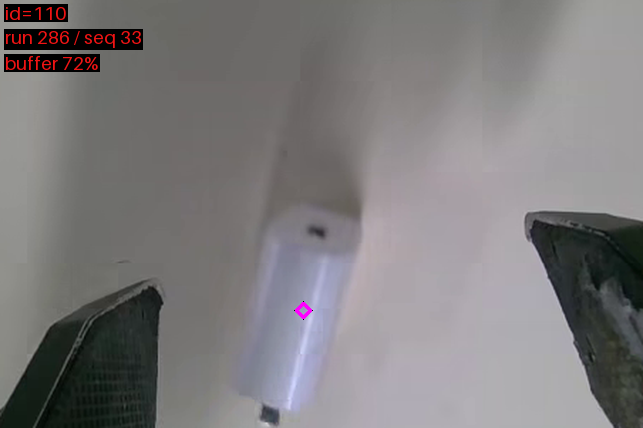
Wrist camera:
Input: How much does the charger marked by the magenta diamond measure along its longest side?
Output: 0.063 m.
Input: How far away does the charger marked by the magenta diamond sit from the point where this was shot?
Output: 0.148 m.
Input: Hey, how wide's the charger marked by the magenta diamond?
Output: 0.023 m.
